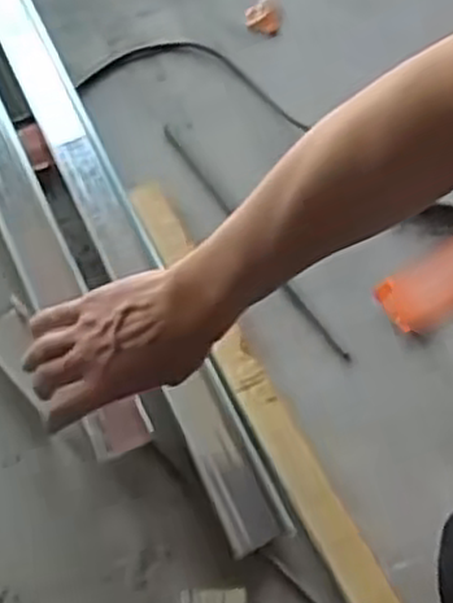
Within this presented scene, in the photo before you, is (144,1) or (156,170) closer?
(156,170)

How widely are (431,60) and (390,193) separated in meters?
0.083

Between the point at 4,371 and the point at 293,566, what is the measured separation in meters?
0.282

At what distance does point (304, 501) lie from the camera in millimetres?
685

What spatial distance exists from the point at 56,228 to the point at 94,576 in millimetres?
317

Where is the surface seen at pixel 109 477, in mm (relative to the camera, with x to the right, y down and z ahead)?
(-92, 137, 696)

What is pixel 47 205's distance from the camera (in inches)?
32.43

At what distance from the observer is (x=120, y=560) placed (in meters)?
0.678

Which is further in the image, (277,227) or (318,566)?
(318,566)

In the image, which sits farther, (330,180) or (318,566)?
(318,566)

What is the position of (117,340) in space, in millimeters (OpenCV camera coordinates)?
(-76, 26, 609)

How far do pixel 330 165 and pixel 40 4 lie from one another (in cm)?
59.5

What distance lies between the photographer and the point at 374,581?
2.171 ft

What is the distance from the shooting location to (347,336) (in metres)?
0.747

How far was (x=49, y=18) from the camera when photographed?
3.072ft

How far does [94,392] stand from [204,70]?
1.412 ft

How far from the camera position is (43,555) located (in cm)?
68.2

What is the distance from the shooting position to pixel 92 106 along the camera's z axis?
879 mm

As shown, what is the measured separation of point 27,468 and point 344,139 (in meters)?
0.392

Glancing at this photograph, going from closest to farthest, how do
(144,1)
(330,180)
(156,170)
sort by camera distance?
(330,180) → (156,170) → (144,1)

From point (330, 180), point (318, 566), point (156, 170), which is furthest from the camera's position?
point (156, 170)

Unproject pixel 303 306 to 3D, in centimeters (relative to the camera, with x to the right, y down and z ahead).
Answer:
(6.6, 0.3, 74.2)

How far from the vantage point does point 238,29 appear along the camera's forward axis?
93.1 cm
